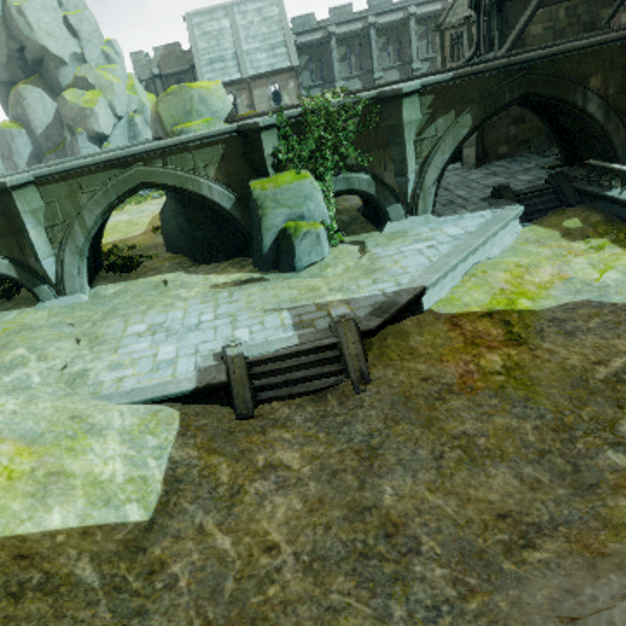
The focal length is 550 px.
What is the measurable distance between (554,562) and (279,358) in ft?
25.9

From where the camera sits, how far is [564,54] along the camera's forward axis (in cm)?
2169

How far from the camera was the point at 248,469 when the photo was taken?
37.4 ft

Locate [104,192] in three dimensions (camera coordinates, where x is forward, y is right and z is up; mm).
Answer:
(20769, -7856, 4417)

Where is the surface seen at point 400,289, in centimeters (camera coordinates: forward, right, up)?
(1686, 252, 61)

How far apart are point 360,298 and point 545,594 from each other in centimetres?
1007

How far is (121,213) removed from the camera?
38244 millimetres

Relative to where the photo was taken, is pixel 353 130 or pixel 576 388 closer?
pixel 576 388

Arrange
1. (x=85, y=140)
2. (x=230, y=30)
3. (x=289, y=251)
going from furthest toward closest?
(x=230, y=30) > (x=85, y=140) > (x=289, y=251)

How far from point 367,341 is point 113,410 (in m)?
6.77

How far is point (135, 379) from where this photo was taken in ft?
47.4

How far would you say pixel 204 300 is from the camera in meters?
19.3

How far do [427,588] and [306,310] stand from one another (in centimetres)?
954

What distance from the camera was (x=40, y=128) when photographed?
48.3m

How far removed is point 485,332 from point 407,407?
4003mm

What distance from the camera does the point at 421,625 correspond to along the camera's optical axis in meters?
8.04

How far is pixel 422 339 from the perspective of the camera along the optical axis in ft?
50.1

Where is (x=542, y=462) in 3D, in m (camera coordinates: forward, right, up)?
(11.28, 4.57, -3.06)

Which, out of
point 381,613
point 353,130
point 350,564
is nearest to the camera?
point 381,613

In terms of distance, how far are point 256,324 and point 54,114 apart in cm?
4235

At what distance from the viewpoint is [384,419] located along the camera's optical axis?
1243 centimetres

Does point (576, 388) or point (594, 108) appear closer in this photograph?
point (576, 388)

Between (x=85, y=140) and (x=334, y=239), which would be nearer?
(x=334, y=239)
